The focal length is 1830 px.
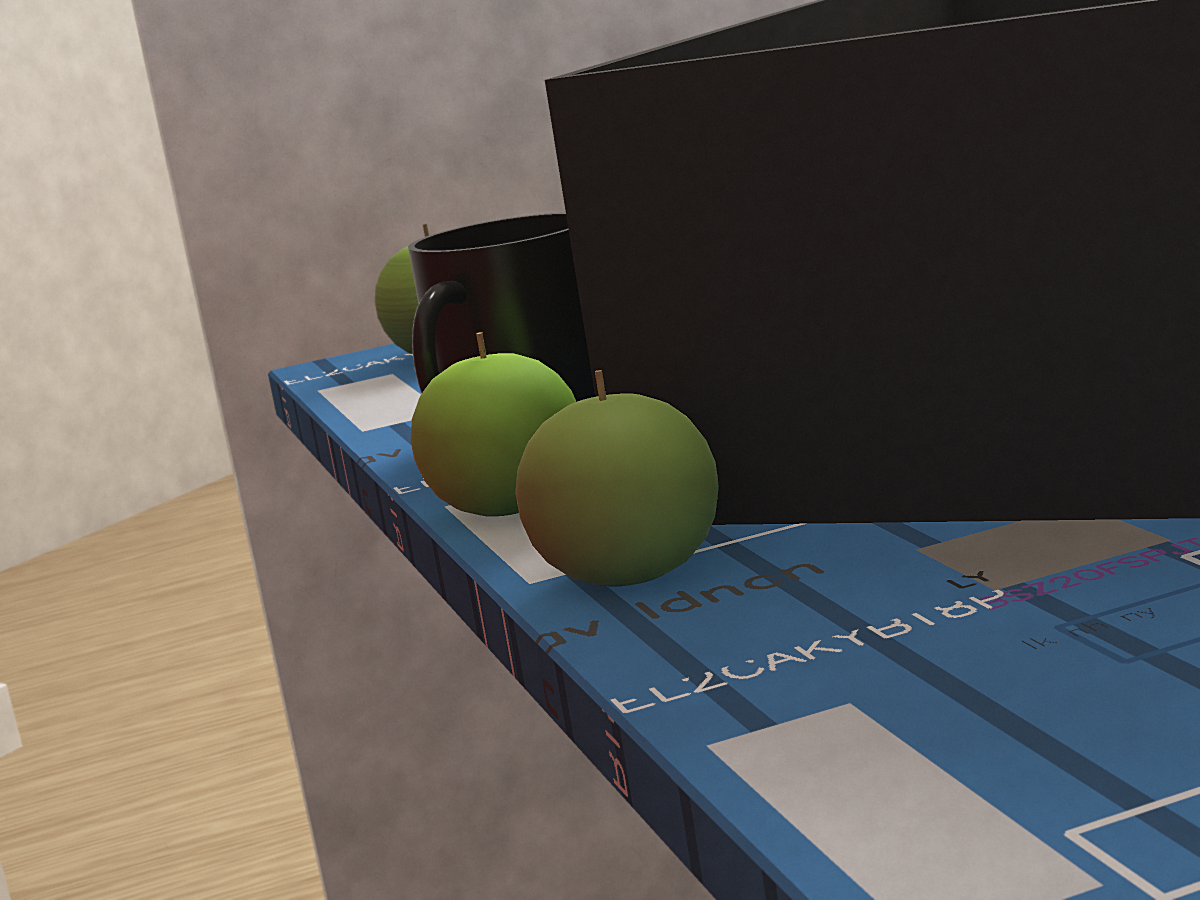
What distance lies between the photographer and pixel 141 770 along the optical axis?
8.354 ft

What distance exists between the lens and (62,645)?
312.5 cm

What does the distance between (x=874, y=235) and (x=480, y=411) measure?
0.171m

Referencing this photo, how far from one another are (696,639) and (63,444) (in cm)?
335.5

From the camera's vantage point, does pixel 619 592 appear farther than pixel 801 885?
Yes

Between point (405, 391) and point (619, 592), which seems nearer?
point (619, 592)

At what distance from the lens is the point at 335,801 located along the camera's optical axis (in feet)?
4.667

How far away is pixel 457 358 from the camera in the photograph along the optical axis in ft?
2.674

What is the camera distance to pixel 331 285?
1.341 metres

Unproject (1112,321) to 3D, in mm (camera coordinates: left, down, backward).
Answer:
(-169, -42, -603)

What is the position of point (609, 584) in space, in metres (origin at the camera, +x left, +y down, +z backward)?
(-0.003, 0.046, -0.624)

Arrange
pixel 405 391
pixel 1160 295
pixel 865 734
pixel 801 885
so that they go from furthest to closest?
pixel 405 391 > pixel 1160 295 > pixel 865 734 > pixel 801 885

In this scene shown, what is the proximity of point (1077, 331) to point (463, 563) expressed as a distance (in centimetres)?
23.9

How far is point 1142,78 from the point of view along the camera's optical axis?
1.890 ft

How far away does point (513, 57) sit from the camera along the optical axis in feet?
4.435

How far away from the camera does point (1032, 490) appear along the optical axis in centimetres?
63.1

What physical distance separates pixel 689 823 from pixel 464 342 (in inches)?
14.54

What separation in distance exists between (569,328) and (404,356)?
0.293 metres

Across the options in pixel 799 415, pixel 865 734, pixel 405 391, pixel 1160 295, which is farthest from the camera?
pixel 405 391

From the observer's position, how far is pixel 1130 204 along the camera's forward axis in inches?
23.19

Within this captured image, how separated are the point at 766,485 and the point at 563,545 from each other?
9.7cm

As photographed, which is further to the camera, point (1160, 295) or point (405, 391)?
point (405, 391)

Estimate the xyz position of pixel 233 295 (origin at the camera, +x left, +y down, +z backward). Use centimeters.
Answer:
(26.4, -11.1, -131.9)
